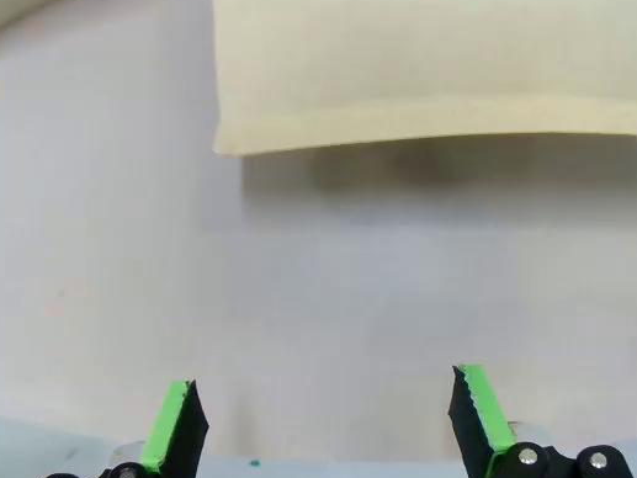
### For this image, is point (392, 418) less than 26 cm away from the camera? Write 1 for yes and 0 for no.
1

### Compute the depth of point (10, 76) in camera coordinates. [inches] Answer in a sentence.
From the viewpoint of this photo, point (10, 76) is 10.5 in away.

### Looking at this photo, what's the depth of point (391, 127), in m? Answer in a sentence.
In camera coordinates, point (391, 127) has a depth of 0.166 m.

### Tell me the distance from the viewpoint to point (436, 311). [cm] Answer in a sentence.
The depth of point (436, 311) is 19.5 cm.

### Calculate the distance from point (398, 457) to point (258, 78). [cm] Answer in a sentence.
Taking depth into account, point (398, 457) and point (258, 78) are 17.7 cm apart.

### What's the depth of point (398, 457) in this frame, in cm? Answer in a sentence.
Seen from the camera, point (398, 457) lies at a depth of 18.6 cm.

